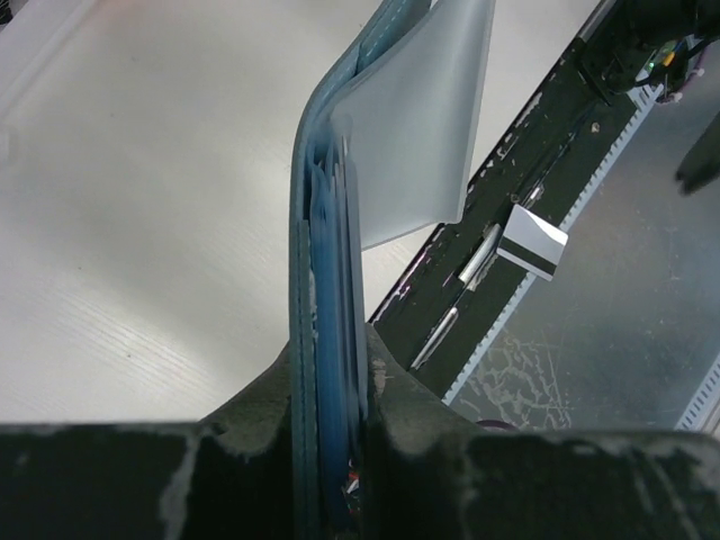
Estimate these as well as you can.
point (152, 162) depth estimate: 0.36 m
true distance point (152, 162) to point (543, 270): 0.40 m
point (672, 237) z distance from camera: 0.61 m
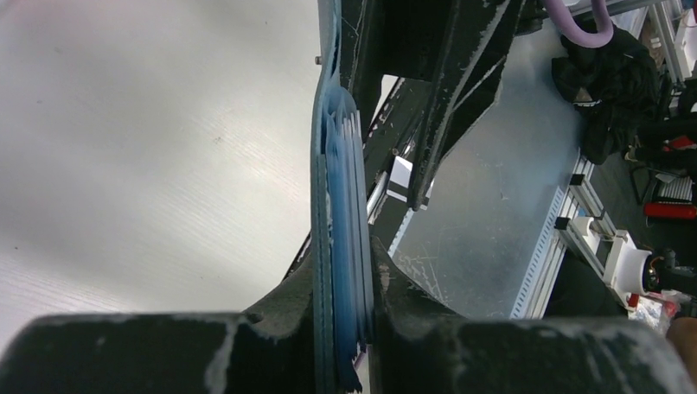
point (504, 376) depth estimate: 0.03 m
true distance point (72, 122) to point (214, 215): 0.14 m
point (214, 215) z distance from camera: 0.37 m
